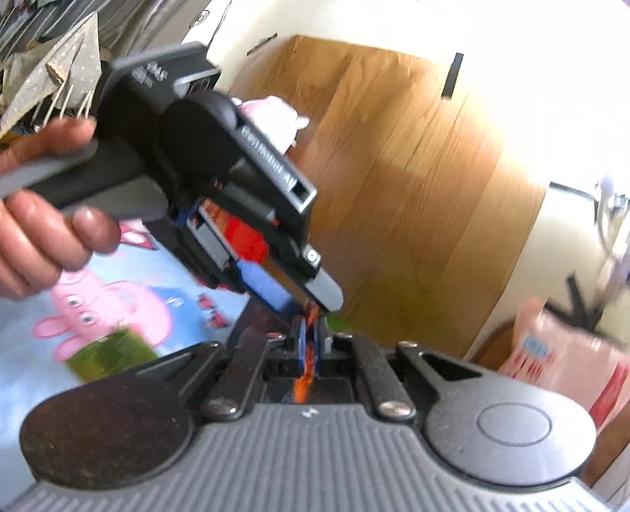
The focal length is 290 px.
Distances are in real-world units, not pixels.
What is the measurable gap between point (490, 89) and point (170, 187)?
47.8cm

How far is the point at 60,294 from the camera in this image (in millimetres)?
212

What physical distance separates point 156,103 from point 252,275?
13.1 centimetres

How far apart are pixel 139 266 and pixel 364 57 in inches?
21.17

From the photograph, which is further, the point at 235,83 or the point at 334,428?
the point at 235,83

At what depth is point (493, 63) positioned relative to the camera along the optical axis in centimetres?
34.6

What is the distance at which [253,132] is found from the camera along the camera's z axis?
0.12 meters

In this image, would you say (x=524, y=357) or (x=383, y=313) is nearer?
(x=524, y=357)

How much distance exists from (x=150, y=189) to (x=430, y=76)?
481 millimetres

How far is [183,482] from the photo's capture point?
33mm

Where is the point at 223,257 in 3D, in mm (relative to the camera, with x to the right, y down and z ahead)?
(-58, 5, 199)

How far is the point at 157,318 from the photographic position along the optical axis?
0.29m

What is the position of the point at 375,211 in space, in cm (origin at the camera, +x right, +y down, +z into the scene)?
(10.3, -6.0, 43.5)

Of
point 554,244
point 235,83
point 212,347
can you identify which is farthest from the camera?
point 235,83

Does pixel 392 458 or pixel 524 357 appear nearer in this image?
pixel 392 458

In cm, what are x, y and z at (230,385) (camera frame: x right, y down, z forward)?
(-1.8, 3.2, 6.3)

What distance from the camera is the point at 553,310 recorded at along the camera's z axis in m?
0.29

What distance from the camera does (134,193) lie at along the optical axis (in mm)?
120

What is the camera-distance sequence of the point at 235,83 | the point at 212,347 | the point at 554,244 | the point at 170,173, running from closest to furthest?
the point at 212,347 → the point at 170,173 → the point at 554,244 → the point at 235,83

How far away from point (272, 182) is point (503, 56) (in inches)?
20.15

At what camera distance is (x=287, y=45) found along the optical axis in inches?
22.96

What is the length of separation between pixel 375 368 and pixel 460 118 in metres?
0.44

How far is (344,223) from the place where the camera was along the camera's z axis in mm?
462
